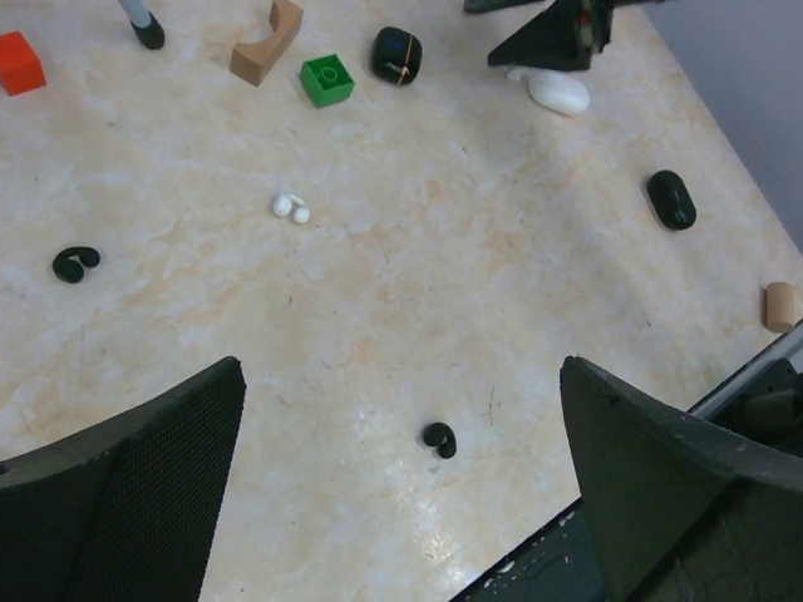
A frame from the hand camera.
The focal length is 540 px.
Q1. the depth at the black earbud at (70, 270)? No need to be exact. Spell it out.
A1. thirteen inches

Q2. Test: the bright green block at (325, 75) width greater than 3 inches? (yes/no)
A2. no

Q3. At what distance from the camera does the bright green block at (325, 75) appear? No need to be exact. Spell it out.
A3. seventeen inches

